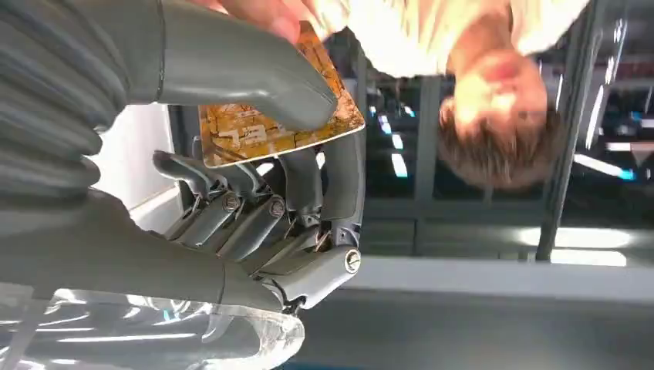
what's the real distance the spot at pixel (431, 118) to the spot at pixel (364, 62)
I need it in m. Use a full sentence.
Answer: The estimated distance from the spot at pixel (364, 62) to the spot at pixel (431, 118) is 0.791 metres.
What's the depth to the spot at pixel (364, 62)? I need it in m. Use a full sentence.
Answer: The range from the camera to the spot at pixel (364, 62) is 3.032 metres.
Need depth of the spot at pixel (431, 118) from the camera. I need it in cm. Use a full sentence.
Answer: The spot at pixel (431, 118) sits 302.3 centimetres from the camera.
